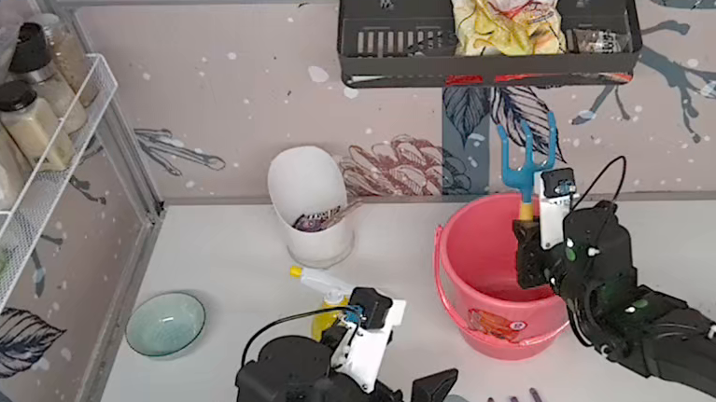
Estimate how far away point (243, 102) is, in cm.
113.5
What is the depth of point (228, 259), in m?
1.139
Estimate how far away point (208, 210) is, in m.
1.256
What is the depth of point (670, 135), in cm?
121.8
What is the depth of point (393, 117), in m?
1.173
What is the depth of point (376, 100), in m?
1.145
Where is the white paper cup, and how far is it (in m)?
(304, 180), 1.081 m
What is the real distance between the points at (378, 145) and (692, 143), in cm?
56.4
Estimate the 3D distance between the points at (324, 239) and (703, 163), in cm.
69.5
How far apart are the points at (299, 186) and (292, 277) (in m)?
0.235
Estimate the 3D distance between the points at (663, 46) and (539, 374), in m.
0.554
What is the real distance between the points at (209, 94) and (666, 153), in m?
0.806
